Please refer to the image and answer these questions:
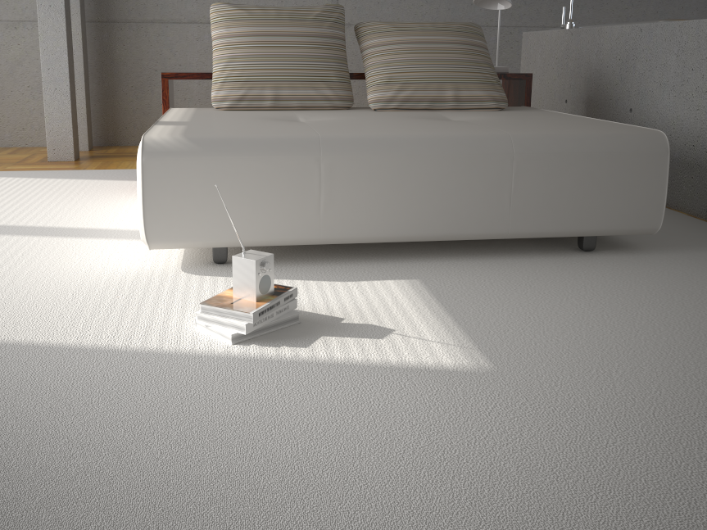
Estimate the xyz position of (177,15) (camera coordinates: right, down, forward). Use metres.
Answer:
(-1.55, -2.19, 6.18)

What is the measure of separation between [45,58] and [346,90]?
2652mm

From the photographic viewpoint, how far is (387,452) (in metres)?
1.58

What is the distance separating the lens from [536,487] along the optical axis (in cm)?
147

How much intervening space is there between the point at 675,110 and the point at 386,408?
9.83ft

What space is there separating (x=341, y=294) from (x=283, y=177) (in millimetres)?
523

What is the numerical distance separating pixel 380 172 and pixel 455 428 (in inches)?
52.9

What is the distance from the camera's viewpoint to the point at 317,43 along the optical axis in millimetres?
3969

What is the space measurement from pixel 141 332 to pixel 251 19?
238 centimetres

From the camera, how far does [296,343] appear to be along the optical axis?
213 cm

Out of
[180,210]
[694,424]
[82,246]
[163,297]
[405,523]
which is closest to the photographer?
[405,523]

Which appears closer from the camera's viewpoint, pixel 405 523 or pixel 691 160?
pixel 405 523

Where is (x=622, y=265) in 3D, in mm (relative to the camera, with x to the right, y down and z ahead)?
(1079, -3, 2964)

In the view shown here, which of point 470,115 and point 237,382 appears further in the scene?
point 470,115

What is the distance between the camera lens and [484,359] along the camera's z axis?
2048 millimetres

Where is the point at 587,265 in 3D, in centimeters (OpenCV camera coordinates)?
(94, 0, 294)

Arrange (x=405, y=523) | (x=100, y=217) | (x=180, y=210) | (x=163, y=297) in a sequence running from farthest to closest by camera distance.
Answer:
(x=100, y=217)
(x=180, y=210)
(x=163, y=297)
(x=405, y=523)

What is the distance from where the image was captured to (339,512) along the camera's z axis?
4.52ft

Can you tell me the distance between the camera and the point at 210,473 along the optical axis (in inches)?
58.4

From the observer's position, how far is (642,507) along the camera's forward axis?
1415mm

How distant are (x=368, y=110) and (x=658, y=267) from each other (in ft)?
5.81

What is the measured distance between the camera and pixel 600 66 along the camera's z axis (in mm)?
4681

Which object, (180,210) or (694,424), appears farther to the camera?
(180,210)
